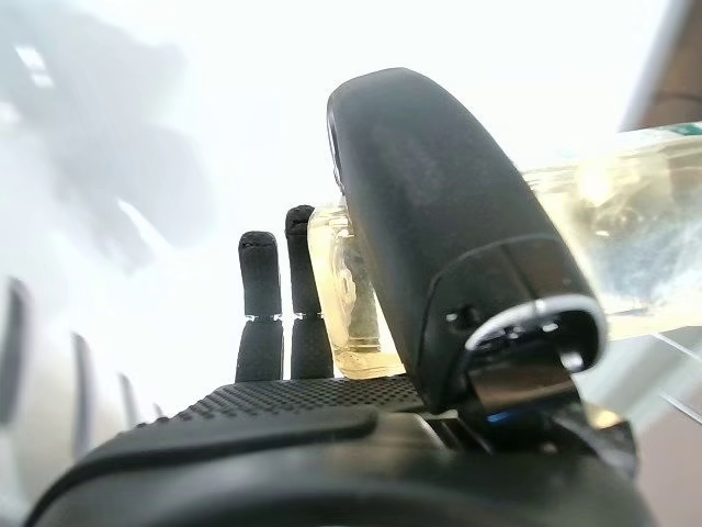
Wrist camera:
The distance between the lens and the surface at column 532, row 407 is 45 mm.
